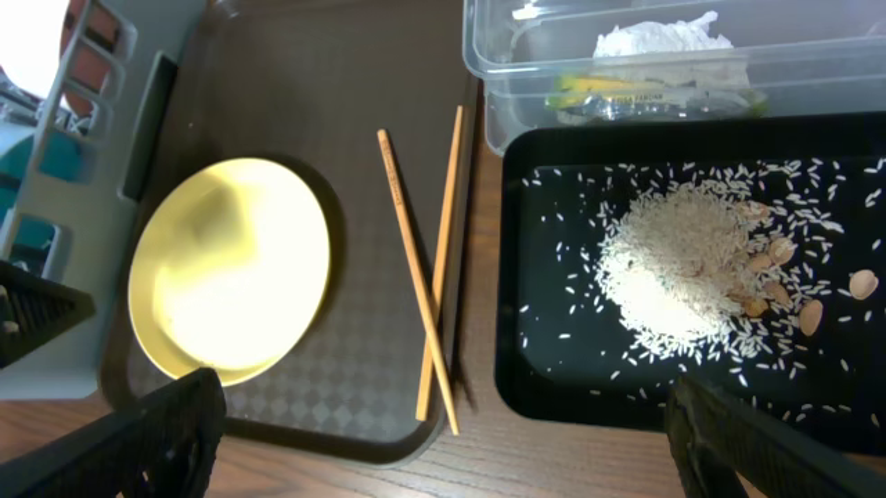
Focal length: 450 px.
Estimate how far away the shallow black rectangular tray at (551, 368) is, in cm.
27.2
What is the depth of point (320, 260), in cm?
35.8
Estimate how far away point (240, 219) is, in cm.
38.8
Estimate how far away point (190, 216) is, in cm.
39.9
